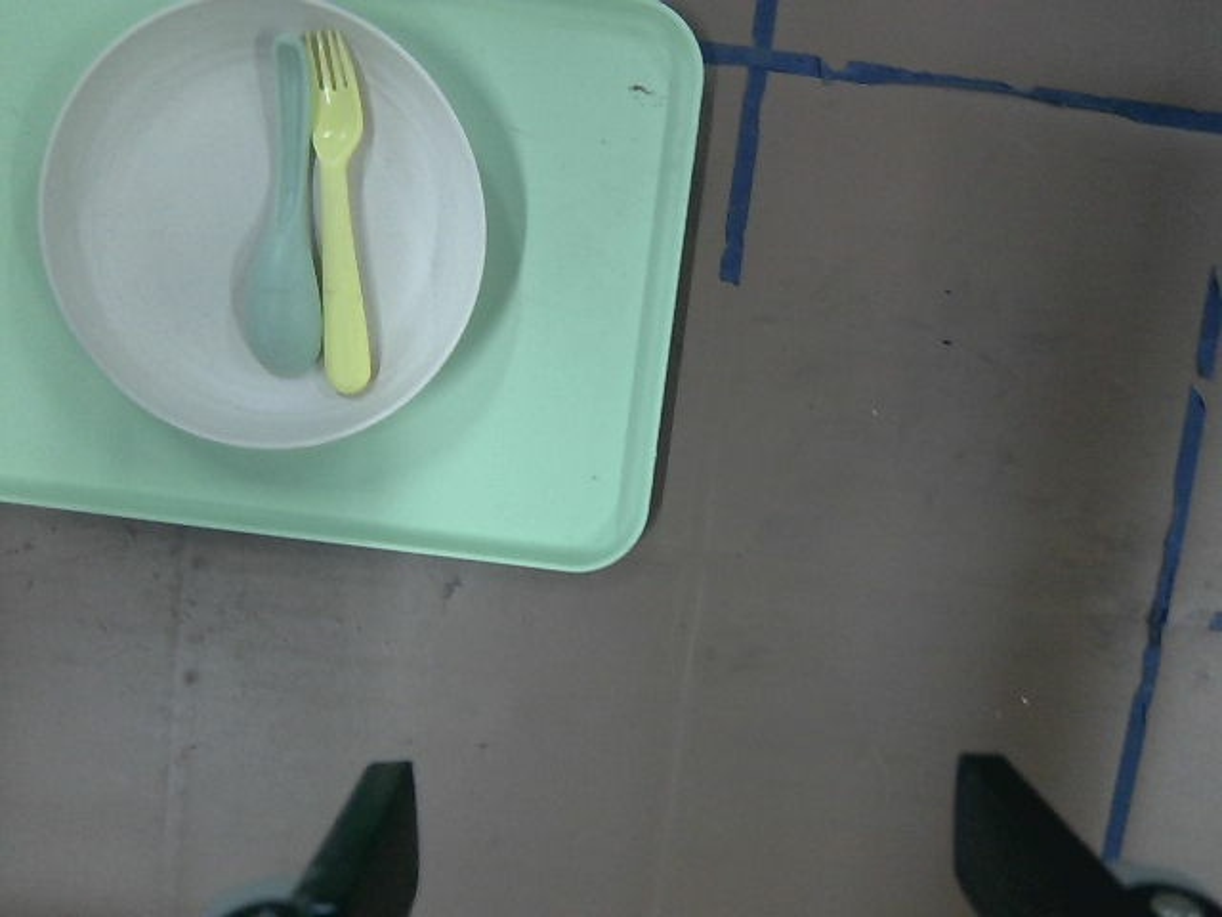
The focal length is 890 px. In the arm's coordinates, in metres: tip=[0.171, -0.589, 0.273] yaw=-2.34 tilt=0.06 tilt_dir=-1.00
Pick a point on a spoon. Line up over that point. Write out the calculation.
Spoon: at (281, 310)
Where the gripper would land: (634, 551)
Offset right in the picture ≈ -0.164 m
Offset up in the picture ≈ 0.119 m
Picture right, in the arm's axes = (cos(yaw), sin(yaw)) = (cos(-2.34), sin(-2.34)) = (-0.696, -0.718)
Picture up, in the arm's axes = (-sin(yaw), cos(yaw)) = (0.718, -0.696)
Move = offset right * picture right + offset up * picture up = -0.164 * (-0.696, -0.718) + 0.119 * (0.718, -0.696) = (0.200, 0.035) m
Goal = tip + move = (0.171, -0.589) + (0.200, 0.035) = (0.371, -0.554) m
Distance to move = sqrt(0.200^2 + 0.035^2) = 0.203 m
Lined up before moving (within 0.02 m)? 0.203 >= 0.02, so no
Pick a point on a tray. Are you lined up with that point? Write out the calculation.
Tray: at (520, 459)
Where the gripper would land: (634, 551)
Offset right in the picture ≈ -0.054 m
Offset up in the picture ≈ 0.045 m
Picture right, in the arm's axes = (cos(yaw), sin(yaw)) = (cos(-2.34), sin(-2.34)) = (-0.696, -0.718)
Picture up, in the arm's axes = (-sin(yaw), cos(yaw)) = (0.718, -0.696)
Move = offset right * picture right + offset up * picture up = -0.054 * (-0.696, -0.718) + 0.045 * (0.718, -0.696) = (0.070, 0.007) m
Goal = tip + move = (0.171, -0.589) + (0.070, 0.007) = (0.241, -0.582) m
Distance to move = sqrt(0.070^2 + 0.007^2) = 0.070 m
Lined up (within 0.02 m)? 0.070 >= 0.02, so no
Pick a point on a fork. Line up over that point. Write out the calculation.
Fork: at (337, 94)
Where the gripper would land: (634, 551)
Offset right in the picture ≈ -0.131 m
Offset up in the picture ≈ 0.216 m
Picture right, in the arm's axes = (cos(yaw), sin(yaw)) = (cos(-2.34), sin(-2.34)) = (-0.696, -0.718)
Picture up, in the arm's axes = (-sin(yaw), cos(yaw)) = (0.718, -0.696)
Move = offset right * picture right + offset up * picture up = -0.131 * (-0.696, -0.718) + 0.216 * (0.718, -0.696) = (0.246, -0.056) m
Goal = tip + move = (0.171, -0.589) + (0.246, -0.056) = (0.417, -0.645) m
Distance to move = sqrt(0.246^2 + (-0.056)^2) = 0.252 m
Lined up before moving (within 0.02 m)? 0.252 >= 0.02, so no
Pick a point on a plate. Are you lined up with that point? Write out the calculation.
Plate: at (155, 190)
Where the gripper would land: (634, 551)
Offset right in the picture ≈ -0.220 m
Offset up in the picture ≈ 0.177 m
Picture right, in the arm's axes = (cos(yaw), sin(yaw)) = (cos(-2.34), sin(-2.34)) = (-0.696, -0.718)
Picture up, in the arm's axes = (-sin(yaw), cos(yaw)) = (0.718, -0.696)
Move = offset right * picture right + offset up * picture up = -0.220 * (-0.696, -0.718) + 0.177 * (0.718, -0.696) = (0.280, 0.035) m
Goal = tip + move = (0.171, -0.589) + (0.280, 0.035) = (0.451, -0.554) m
Distance to move = sqrt(0.280^2 + 0.035^2) = 0.282 m
Lined up (within 0.02 m)? 0.282 >= 0.02, so no
